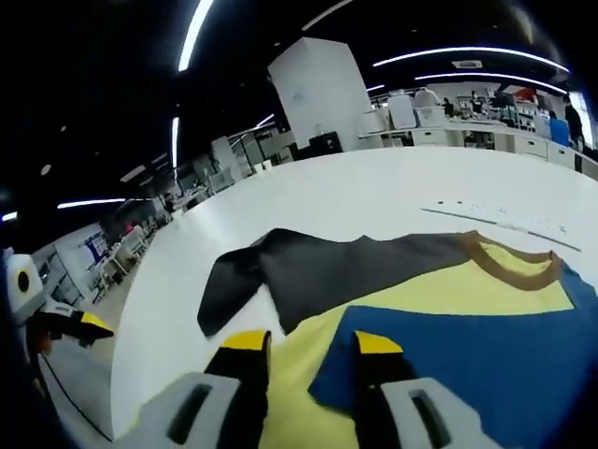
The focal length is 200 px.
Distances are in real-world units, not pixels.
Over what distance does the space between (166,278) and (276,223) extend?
290 millimetres

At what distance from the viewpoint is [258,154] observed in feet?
18.000

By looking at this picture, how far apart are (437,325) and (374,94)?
6197 mm

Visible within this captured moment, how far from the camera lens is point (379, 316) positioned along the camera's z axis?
0.143m

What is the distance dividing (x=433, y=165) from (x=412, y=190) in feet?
0.677

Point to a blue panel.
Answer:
(486, 365)

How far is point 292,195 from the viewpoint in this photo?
1.839 feet

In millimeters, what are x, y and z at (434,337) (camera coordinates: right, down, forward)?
(92, 69, 109)

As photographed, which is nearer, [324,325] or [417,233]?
[324,325]

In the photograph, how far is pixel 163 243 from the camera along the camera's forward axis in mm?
687

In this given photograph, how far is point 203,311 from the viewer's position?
0.622 ft

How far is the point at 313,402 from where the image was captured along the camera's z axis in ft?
0.331

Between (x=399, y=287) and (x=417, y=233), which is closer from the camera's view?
(x=399, y=287)

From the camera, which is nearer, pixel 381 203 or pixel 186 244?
pixel 381 203

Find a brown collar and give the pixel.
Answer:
[509,267]

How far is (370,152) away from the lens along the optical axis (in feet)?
2.734

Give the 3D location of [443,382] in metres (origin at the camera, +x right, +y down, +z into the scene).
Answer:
(0.087, 0.090, 0.078)

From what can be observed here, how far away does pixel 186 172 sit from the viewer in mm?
4497

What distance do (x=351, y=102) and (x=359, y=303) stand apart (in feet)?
9.363
